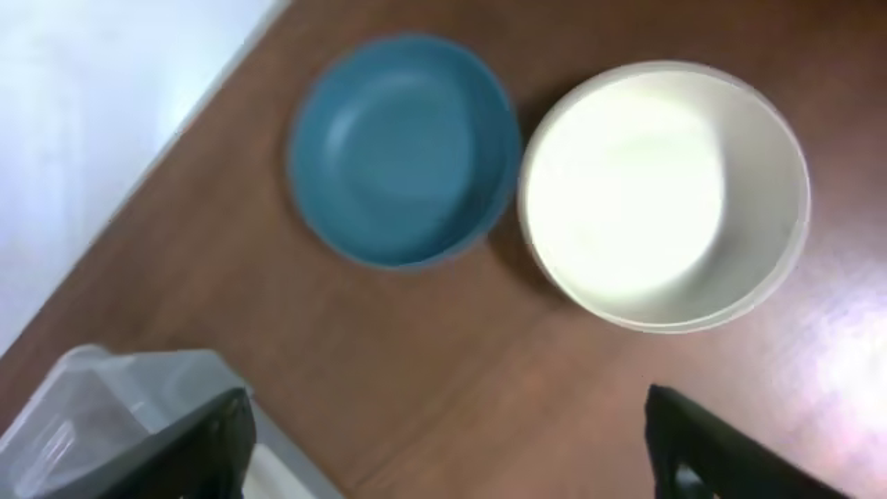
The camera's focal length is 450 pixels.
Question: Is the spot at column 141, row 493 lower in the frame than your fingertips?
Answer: yes

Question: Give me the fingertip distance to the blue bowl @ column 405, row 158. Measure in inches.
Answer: 14.3

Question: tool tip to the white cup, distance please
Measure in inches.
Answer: 14.1

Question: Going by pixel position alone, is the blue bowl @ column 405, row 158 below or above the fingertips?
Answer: above

